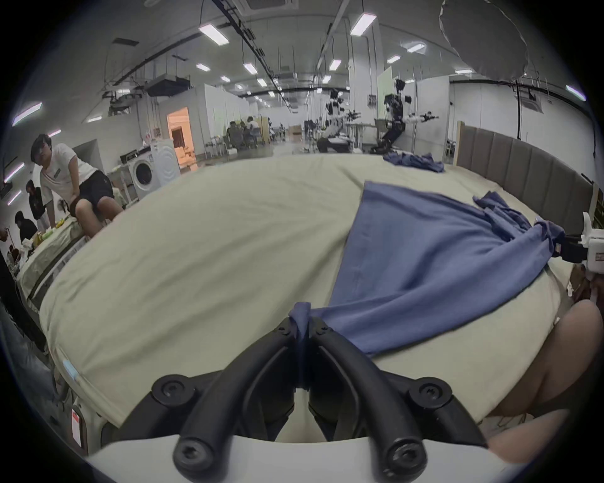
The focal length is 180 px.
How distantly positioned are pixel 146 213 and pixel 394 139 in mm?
3029

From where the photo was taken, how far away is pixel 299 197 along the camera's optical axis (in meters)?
0.378

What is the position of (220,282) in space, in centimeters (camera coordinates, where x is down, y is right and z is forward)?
(4.5, -9.1, 18.4)

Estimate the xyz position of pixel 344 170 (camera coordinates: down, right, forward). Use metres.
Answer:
(-0.252, 0.150, 0.582)

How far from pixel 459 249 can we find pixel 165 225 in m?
0.535

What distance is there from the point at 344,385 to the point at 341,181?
477mm

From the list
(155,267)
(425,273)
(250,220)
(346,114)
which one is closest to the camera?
(425,273)

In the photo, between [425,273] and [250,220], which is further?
[250,220]

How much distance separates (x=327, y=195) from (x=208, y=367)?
0.363 meters

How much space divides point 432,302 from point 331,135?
4.490 metres

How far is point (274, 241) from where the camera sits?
9.59 inches

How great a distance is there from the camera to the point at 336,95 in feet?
10.227

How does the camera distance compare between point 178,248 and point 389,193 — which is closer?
point 178,248

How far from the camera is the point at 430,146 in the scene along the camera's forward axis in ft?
7.614

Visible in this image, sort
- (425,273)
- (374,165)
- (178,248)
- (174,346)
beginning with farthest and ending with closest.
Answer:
(374,165) → (178,248) → (425,273) → (174,346)

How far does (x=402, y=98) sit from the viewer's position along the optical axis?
171.1cm

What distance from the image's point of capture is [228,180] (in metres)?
0.573

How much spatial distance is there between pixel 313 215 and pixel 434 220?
20.7 centimetres

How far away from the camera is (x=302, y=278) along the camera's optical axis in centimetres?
18.5

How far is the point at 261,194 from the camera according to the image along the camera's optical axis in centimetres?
41.1

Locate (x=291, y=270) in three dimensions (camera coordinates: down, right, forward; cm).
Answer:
(3.1, -1.2, 19.6)

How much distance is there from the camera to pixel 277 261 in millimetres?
210

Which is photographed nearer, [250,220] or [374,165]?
[250,220]
